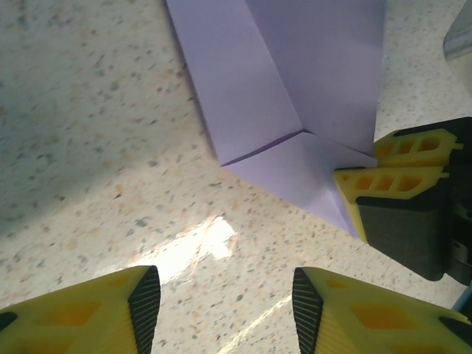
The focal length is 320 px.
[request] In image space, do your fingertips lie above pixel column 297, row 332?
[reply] Yes.
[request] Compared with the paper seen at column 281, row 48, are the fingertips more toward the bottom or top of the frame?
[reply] The fingertips are closer to the bottom edge than the paper seen at column 281, row 48.
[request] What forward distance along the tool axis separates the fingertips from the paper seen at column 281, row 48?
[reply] Something like 10.5 cm.
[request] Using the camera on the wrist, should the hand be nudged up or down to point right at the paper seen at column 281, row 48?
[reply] I'd say up.
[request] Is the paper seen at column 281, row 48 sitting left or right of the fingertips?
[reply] Easy: right.
